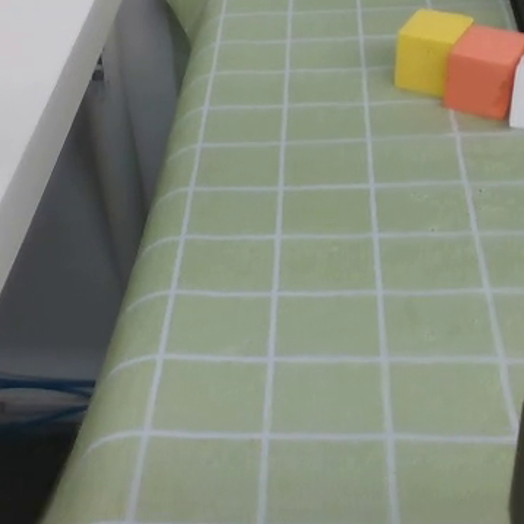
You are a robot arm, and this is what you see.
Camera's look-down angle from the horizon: 42°
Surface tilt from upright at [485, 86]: 1°
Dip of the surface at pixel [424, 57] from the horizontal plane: 87°
